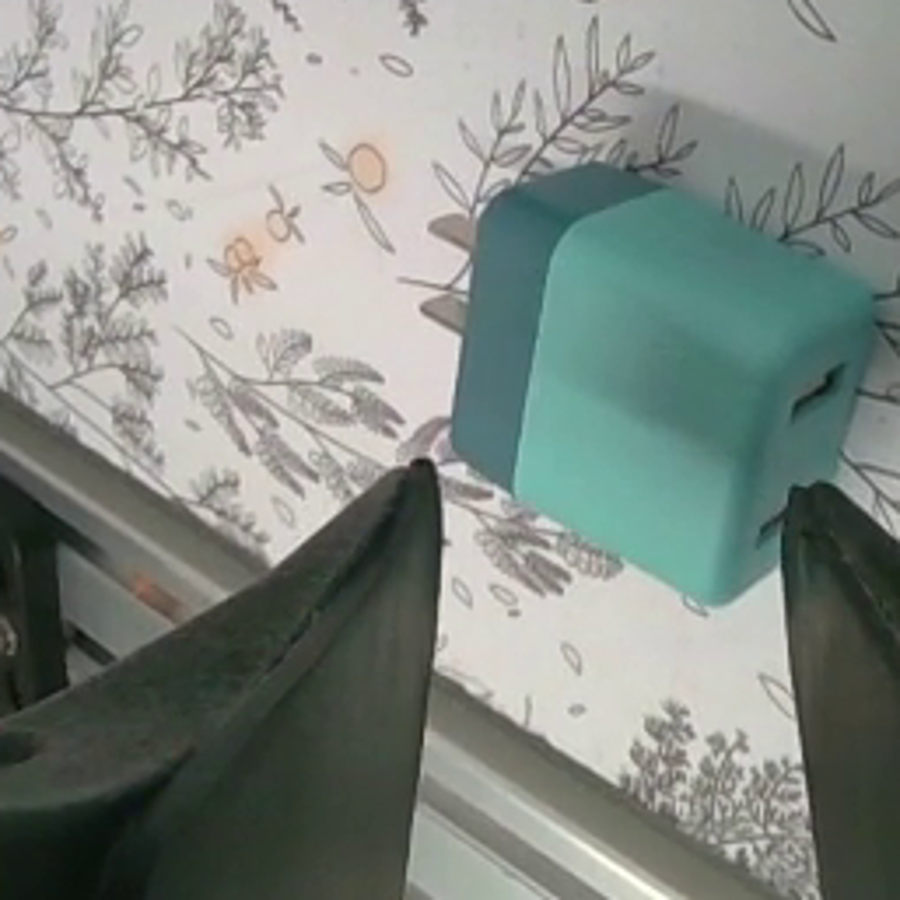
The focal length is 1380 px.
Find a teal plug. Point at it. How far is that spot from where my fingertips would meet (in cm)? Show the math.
Where the fingertips would meet: pixel (610, 511), depth ≈ 14.9 cm
Teal plug: pixel (663, 365), depth ≈ 15.8 cm
Ahead = object depth - fingertip depth = 15.8 - 14.9 = 0.9 cm
Right of the fingertips ≈ 0.6 cm
Down from the fingertips ≈ -1.6 cm
Straight-line distance = sqrt(ahead^2 + right^2 + down^2) = sqrt(0.9^2 + 0.6^2 + (-1.6)^2) = 1.9 cm
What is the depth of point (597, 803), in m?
0.230
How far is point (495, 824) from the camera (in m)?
0.250
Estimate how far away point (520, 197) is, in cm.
17.1
